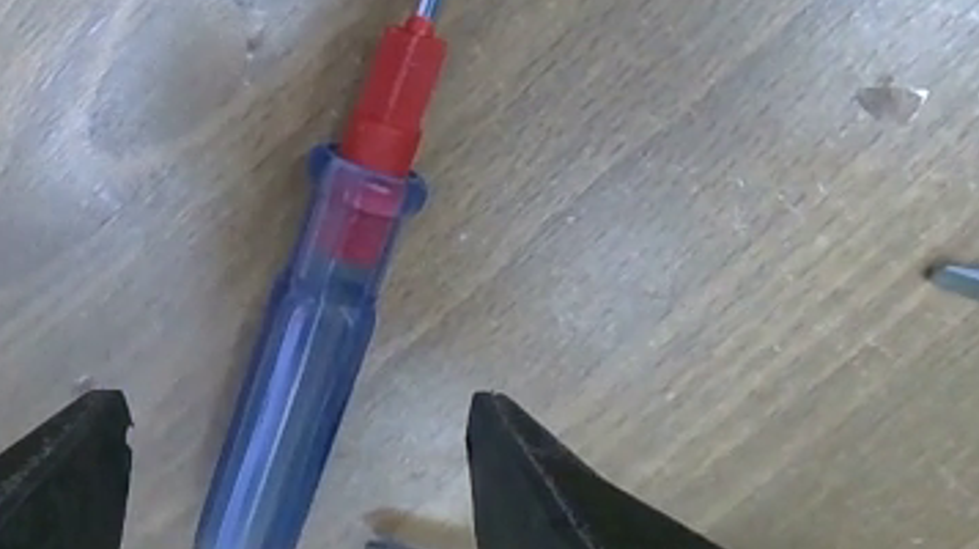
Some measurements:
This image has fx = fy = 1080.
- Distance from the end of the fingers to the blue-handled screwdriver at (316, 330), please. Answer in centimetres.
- I'd put it at 3.1 centimetres.
